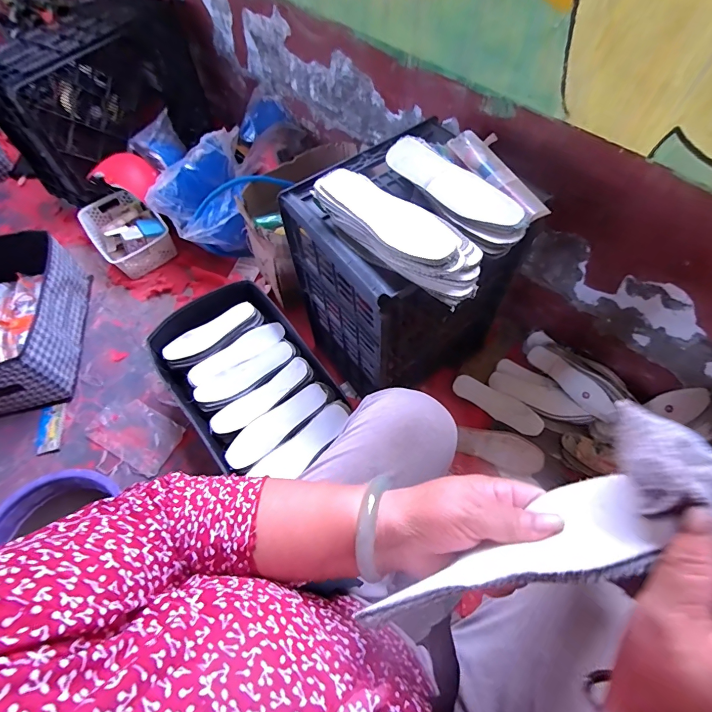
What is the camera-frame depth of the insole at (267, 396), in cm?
79.9
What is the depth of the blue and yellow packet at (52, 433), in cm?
94.8
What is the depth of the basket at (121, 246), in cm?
120.7
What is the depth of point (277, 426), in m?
0.756
